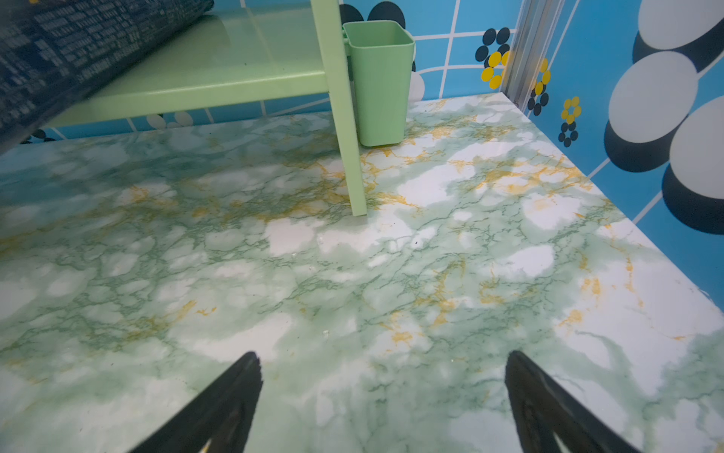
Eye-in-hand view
Query: Could you check if the surface at x=598, y=41 is closer to the camera than 70 cm? (yes/no)
Result: yes
Query: In this picture, how far from the camera is the surface at x=378, y=235? (Unit: centimetres)
Result: approx. 22.7 cm
Query: From this vantage point, how far off is the surface at x=513, y=384? (Unit: centimetres)
Result: approx. 8.6 cm
Query: Find the depth of the surface at x=415, y=304. (Unit: centimetres)
Result: approx. 18.5 cm
Query: Which has more distance from the camera: the surface at x=550, y=283 or the surface at x=315, y=66?
Result: the surface at x=550, y=283
Query: Need depth of the surface at x=268, y=320 from the camera. (Unit: centimetres)
Result: approx. 18.2 cm
